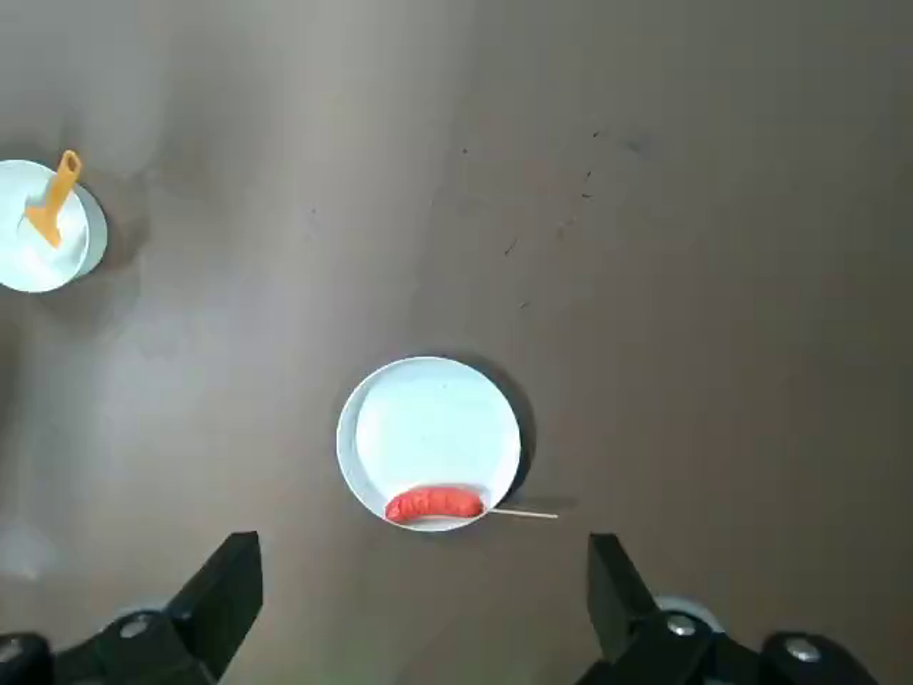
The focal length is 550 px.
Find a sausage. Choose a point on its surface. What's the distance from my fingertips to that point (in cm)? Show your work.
Where the fingertips would meet: at (428, 538), depth ≈ 15.6 cm
Sausage: at (445, 500), depth ≈ 55.2 cm
Forward = object depth - fingertip depth = 55.2 - 15.6 = 39.6 cm
Right of the fingertips ≈ -0.4 cm
Down from the fingertips ≈ 10.0 cm
Distance = sqrt(forward^2 + right^2 + down^2) = sqrt(39.6^2 + (-0.4)^2 + 10.0^2) = 40.8 cm
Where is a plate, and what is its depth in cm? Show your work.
Position in the image: (425, 421)
Edge pixels: (337, 444), (518, 427)
Apparent size = sqrt((518 - 337)^2 + (444 - 427)^2) = 182 px
Physical size ≈ 18.2 cm
Distance = focal length * physical size / apparent size = 550 * 18.2 / 182 = 55.0 cm
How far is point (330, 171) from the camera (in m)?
0.526
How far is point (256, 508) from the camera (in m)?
0.590
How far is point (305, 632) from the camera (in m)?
0.614
